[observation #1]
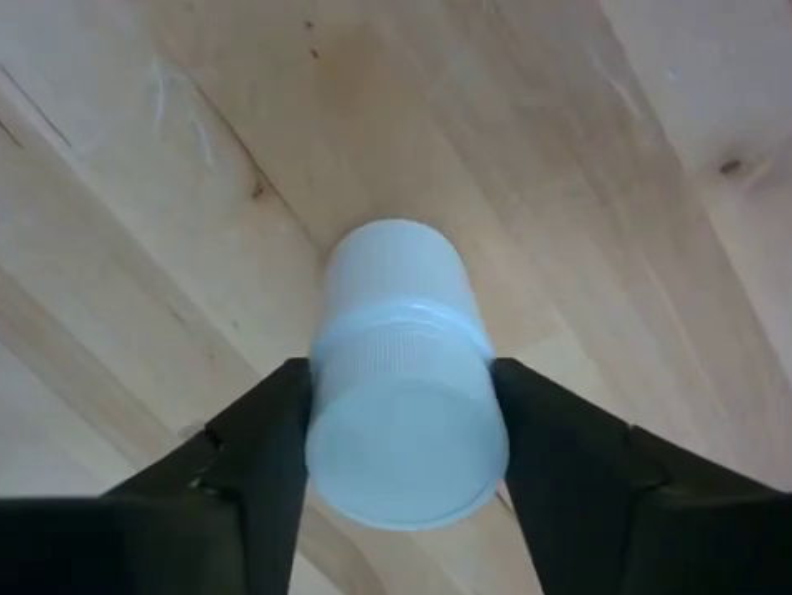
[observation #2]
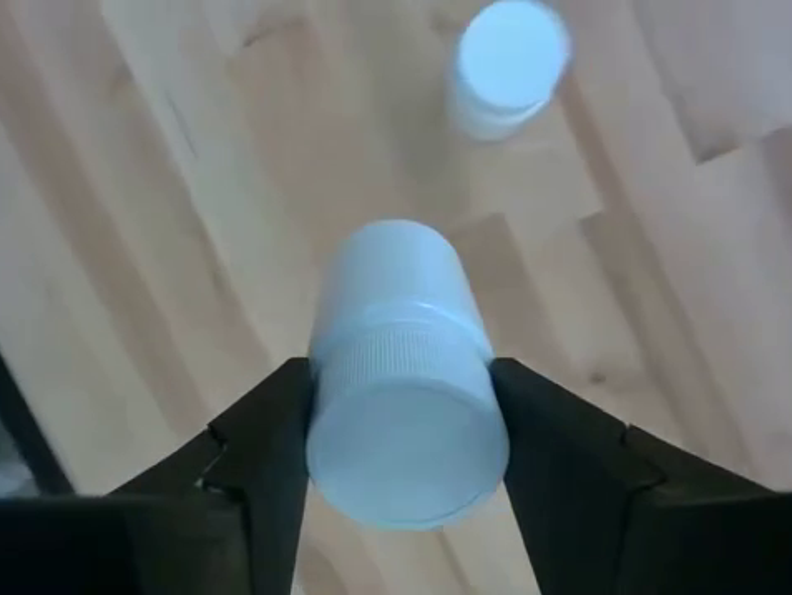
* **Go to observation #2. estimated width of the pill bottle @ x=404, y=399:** 1.2 in
